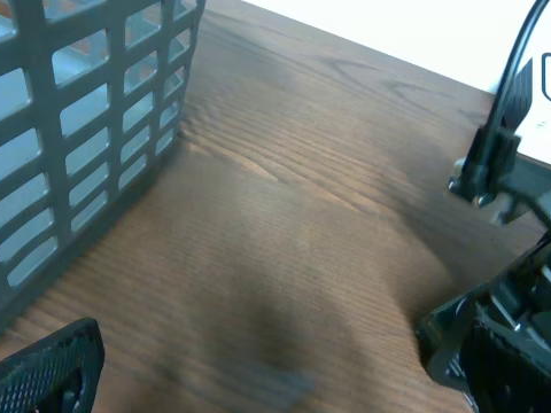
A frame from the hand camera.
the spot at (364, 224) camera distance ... 0.313 meters.
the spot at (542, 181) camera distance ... 0.198 meters.
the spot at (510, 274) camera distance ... 0.187 meters.
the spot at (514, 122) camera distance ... 0.452 meters.
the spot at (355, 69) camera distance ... 0.497 meters.
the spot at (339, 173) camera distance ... 0.349 meters.
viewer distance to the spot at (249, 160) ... 0.331 meters.
